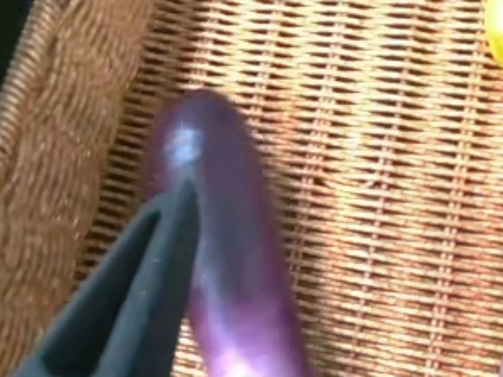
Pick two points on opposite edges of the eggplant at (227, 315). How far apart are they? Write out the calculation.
Real size ≈ 3.5 cm
Edge pixels: (191, 325), (291, 299)
Size in pixels = sqrt((291 - 191)^2 + (325 - 299)^2) = 103 px
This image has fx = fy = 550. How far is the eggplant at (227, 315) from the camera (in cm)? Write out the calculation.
Depth = focal length * real size / size in pixels = 550 * 3.5 / 103 = 18.7 cm
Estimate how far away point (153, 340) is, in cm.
9.3
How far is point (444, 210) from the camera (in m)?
0.22
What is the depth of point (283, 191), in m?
0.23
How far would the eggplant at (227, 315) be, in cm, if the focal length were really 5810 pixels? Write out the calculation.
Depth = focal length * real size / size in pixels = 5810 * 3.5 / 103 = 197.4 cm
